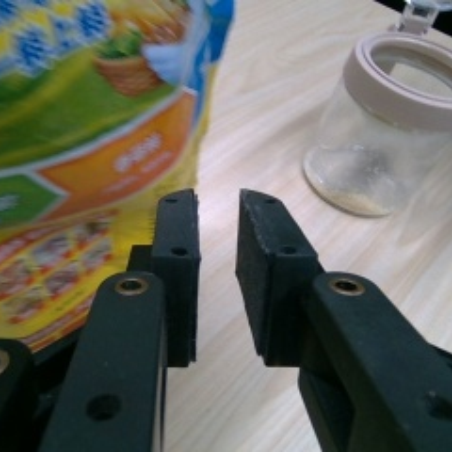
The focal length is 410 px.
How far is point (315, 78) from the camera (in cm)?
39.0
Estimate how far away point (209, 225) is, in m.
0.263
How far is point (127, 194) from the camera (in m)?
0.136
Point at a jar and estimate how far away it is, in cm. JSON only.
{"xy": [413, 93], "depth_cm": 21.5}
